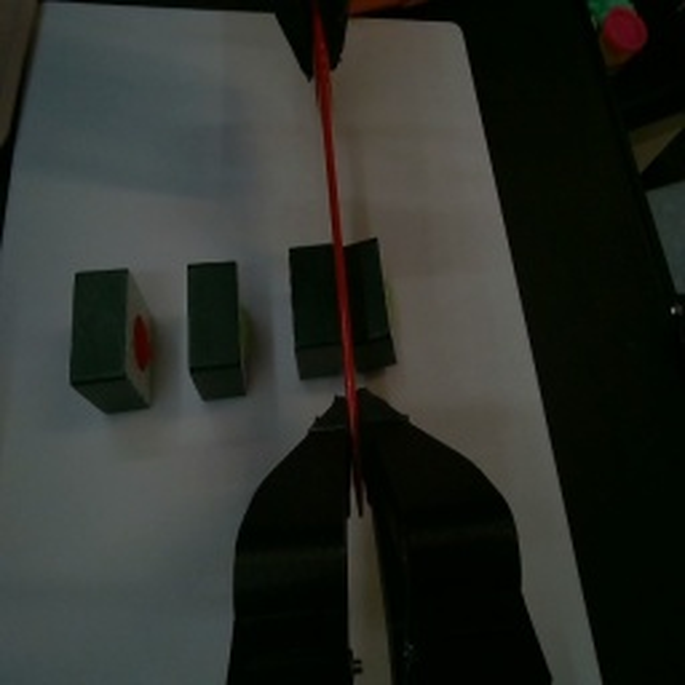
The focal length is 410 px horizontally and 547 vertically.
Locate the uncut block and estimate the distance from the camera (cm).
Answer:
(314, 301), 15.9 cm

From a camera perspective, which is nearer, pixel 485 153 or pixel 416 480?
pixel 416 480

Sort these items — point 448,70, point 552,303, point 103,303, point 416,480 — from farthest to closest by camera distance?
1. point 448,70
2. point 552,303
3. point 103,303
4. point 416,480

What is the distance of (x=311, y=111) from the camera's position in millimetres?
221

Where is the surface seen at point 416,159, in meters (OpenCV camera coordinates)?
(0.039, -0.077, 0.221)

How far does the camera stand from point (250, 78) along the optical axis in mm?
221

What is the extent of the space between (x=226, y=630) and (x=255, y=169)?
15.6cm

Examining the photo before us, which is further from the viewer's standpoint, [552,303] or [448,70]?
[448,70]

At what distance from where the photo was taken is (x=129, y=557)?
0.156 metres

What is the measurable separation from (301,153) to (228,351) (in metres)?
0.102

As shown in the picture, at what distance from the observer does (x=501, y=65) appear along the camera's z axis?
24.8 centimetres

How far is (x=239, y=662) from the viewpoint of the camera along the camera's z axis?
2.59 inches

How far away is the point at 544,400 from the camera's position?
194 mm

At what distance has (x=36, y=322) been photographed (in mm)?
175

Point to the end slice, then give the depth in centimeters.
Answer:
(111, 335), 14.4 centimeters

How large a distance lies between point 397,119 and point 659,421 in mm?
176

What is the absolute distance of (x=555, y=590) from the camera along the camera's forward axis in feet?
0.565

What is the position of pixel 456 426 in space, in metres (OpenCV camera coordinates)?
(0.051, 0.026, 0.185)

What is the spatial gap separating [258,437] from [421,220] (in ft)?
0.376
